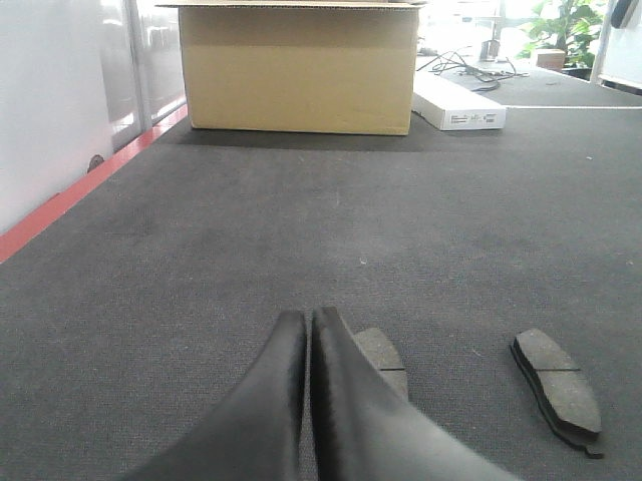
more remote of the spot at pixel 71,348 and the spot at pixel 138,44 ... the spot at pixel 138,44
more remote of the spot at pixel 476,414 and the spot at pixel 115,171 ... the spot at pixel 115,171
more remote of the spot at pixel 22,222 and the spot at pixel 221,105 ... the spot at pixel 221,105
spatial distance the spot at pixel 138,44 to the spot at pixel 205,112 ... 22 cm
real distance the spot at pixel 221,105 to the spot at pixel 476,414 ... 82 cm
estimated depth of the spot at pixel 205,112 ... 102 cm
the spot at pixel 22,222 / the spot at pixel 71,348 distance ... 31 cm
